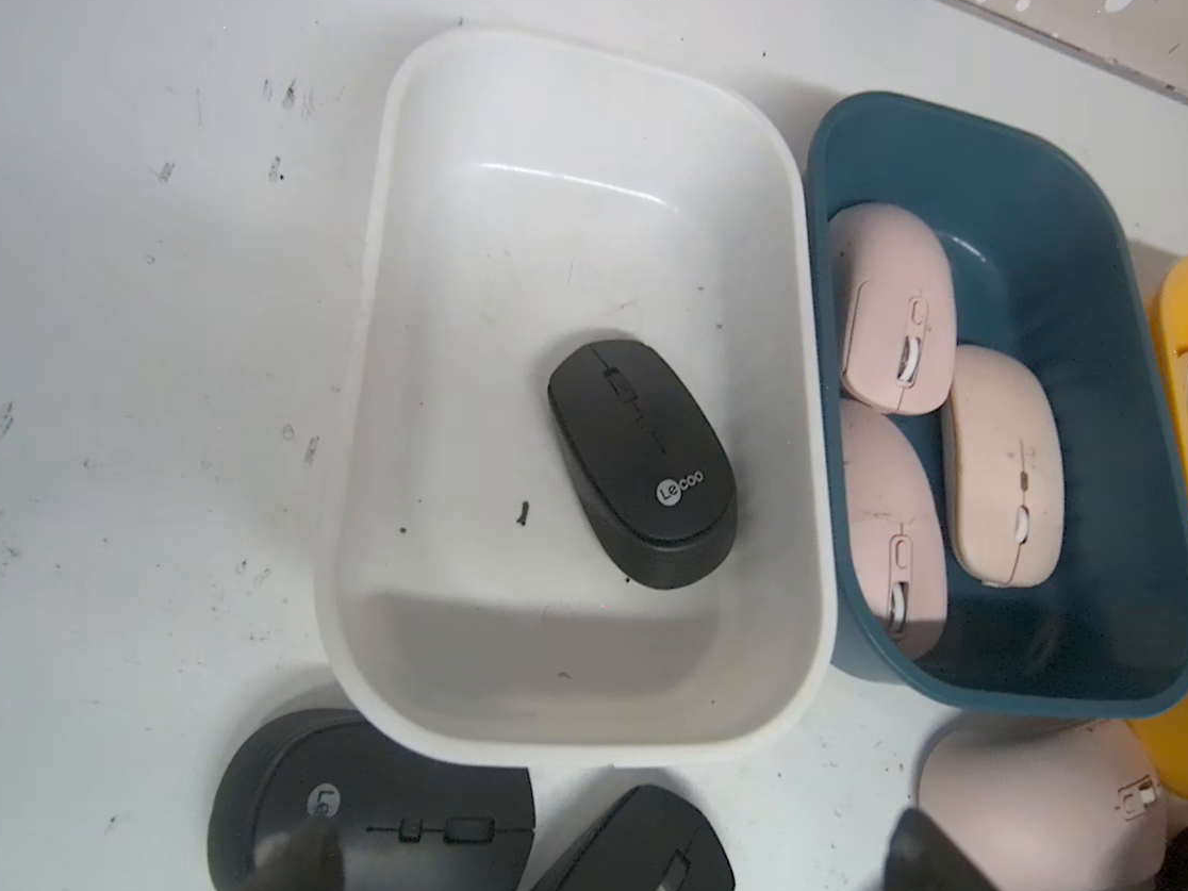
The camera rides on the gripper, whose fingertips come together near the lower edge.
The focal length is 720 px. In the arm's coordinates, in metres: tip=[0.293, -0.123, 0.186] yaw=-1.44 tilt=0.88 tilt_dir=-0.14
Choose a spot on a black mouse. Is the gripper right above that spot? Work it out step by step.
Black mouse: at (434, 822)
Where the gripper would land: (469, 779)
Gap right in the image ≈ -0.010 m
Gap up in the image ≈ -0.011 m
Image right, in the arm's axes = (cos(yaw), sin(yaw)) = (cos(-1.44), sin(-1.44)) = (0.130, -0.991)
Image up, in the arm's axes = (-sin(yaw), cos(yaw)) = (0.991, 0.130)
Move = gap right × image right + gap up × image up = -0.010 × (0.130, -0.991) + (-0.011) × (0.991, 0.130) = (-0.012, 0.008) m
Goal = tip + move = (0.293, -0.123) + (-0.012, 0.008) = (0.281, -0.115) m
Length of the move = √((-0.012)² + 0.008²) = 0.014 m
Lined up (within 0.02 m)? 0.014 < 0.02, so yes
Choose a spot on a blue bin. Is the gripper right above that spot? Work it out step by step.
Blue bin: at (1087, 645)
Where the gripper would land: (469, 779)
Gap right in the image ≈ 0.260 m
Gap up in the image ≈ 0.043 m
Image right, in the arm's axes = (cos(yaw), sin(yaw)) = (cos(-1.44), sin(-1.44)) = (0.130, -0.991)
Image up, in the arm's axes = (-sin(yaw), cos(yaw)) = (0.991, 0.130)
Move = gap right × image right + gap up × image up = 0.260 × (0.130, -0.991) + 0.043 × (0.991, 0.130) = (0.076, -0.252) m
Goal = tip + move = (0.293, -0.123) + (0.076, -0.252) = (0.369, -0.375) m
Length of the move = √(0.076² + (-0.252)²) = 0.263 m
Lined up (within 0.02 m)? 0.263 ≥ 0.02, so no
